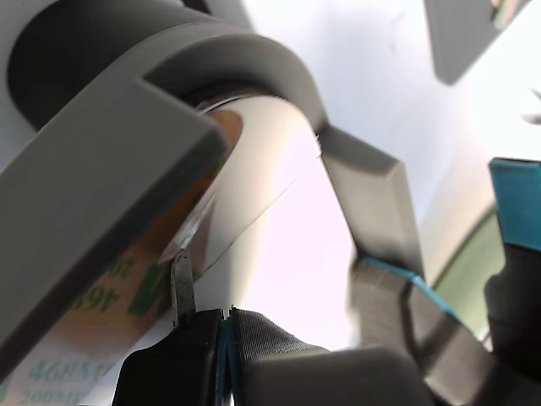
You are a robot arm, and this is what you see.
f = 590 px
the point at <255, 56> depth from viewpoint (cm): 10.7
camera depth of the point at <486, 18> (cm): 35.2
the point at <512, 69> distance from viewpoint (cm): 42.4
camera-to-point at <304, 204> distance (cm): 13.3
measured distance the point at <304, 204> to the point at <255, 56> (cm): 3.9
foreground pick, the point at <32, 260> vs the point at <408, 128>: point at <32, 260>
